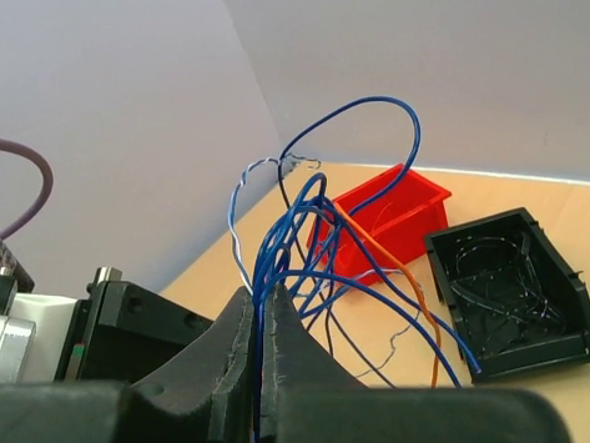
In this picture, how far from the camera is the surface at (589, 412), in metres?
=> That's 0.432 m.
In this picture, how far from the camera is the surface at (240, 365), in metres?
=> That's 0.086 m.
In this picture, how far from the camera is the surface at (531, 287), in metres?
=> That's 0.528 m.
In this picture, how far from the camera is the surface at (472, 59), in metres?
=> That's 0.677 m.
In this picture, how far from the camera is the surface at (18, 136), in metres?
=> That's 0.671 m.
